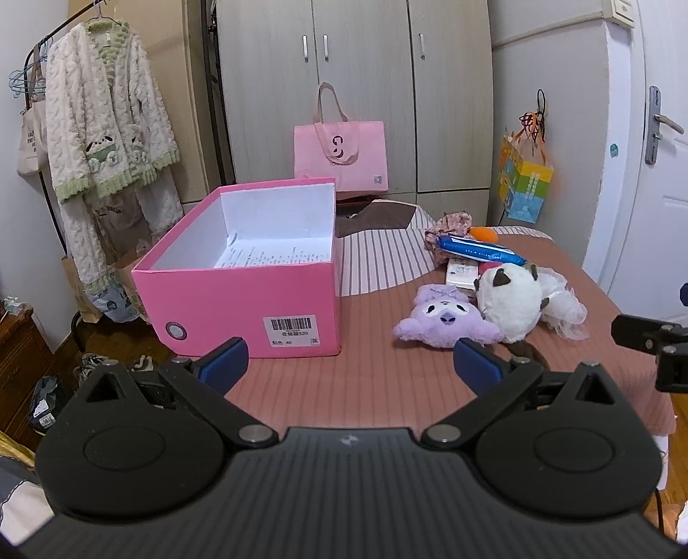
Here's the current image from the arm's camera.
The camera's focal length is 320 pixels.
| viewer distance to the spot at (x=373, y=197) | 110.7 cm |
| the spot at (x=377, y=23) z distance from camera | 91.1 cm |
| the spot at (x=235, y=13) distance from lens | 83.2 cm |
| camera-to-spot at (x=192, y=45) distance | 97.1 cm |
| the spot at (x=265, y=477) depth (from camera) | 4.8 cm |
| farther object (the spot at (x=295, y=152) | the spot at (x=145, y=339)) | The spot at (x=145, y=339) |
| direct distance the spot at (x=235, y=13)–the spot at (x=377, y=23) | 51.7 cm |
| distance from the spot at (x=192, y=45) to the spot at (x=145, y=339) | 134.0 cm |
